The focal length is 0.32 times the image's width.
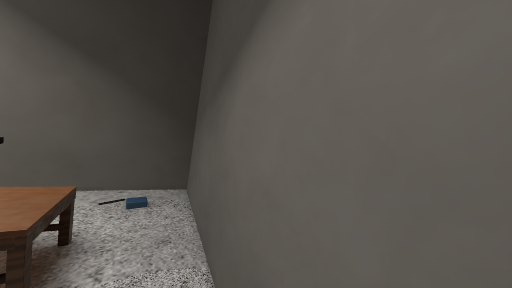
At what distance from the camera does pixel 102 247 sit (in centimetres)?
126.3

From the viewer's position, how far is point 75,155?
1913mm

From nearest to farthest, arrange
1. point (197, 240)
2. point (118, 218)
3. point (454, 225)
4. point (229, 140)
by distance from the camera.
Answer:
1. point (454, 225)
2. point (229, 140)
3. point (197, 240)
4. point (118, 218)

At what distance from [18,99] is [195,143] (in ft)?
5.281

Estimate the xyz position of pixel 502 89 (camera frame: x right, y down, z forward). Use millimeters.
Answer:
(327, -72, 238)

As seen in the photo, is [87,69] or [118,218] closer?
[118,218]

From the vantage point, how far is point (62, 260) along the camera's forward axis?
1.113 meters

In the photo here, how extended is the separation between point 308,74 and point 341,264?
520mm

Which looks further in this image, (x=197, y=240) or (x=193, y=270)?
(x=197, y=240)

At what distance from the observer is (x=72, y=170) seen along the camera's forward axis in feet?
6.303

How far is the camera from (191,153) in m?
2.452

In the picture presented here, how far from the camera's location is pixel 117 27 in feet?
6.244

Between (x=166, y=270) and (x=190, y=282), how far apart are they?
0.188 meters

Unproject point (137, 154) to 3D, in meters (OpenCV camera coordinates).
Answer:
(-1.428, 0.127, 2.168)

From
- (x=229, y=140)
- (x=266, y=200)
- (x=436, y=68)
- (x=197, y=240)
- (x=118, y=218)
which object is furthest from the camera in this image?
(x=118, y=218)

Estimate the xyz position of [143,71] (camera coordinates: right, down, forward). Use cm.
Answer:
(-129.1, -83.2, 206.5)

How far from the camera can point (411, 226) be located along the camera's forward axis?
12.06 inches

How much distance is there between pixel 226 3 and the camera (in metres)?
1.587

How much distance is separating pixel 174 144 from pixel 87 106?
0.932m

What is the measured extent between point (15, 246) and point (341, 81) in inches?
56.57

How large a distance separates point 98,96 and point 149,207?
1303 millimetres

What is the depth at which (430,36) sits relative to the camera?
0.311 metres

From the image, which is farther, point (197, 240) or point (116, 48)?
point (116, 48)
